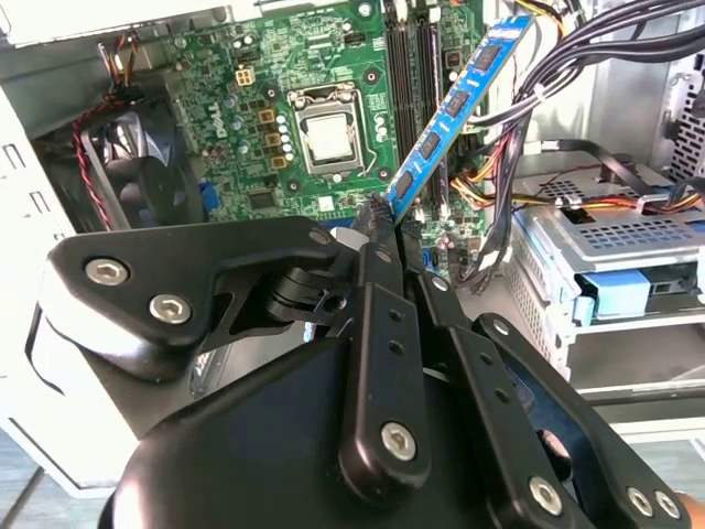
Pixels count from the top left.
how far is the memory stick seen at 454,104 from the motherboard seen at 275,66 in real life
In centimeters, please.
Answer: About 19.2 centimeters apart.
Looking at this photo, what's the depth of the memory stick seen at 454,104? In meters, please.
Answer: Depth: 0.164 meters.
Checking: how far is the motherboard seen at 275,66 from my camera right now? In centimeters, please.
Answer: 31.1 centimeters or so.
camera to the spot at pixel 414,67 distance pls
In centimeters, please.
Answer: Depth: 30.8 centimeters.
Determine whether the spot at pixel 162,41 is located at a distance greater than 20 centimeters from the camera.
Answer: Yes
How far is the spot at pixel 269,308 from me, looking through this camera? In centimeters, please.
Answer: Roughly 11.7 centimeters from the viewpoint.
